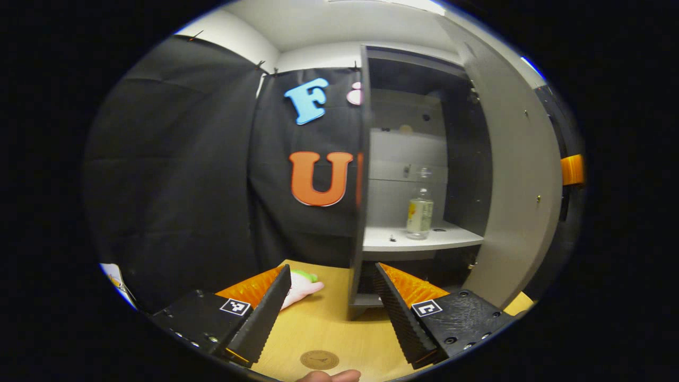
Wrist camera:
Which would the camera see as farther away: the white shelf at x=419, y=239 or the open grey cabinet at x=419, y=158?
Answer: The open grey cabinet
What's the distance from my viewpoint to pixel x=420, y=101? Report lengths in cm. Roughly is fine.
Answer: 54cm
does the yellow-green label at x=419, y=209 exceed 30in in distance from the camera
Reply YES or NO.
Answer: NO
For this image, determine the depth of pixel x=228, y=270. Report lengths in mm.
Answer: 663mm
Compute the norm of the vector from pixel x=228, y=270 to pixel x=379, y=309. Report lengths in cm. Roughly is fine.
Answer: 75cm
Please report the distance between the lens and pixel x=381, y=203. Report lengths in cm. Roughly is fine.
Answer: 57cm
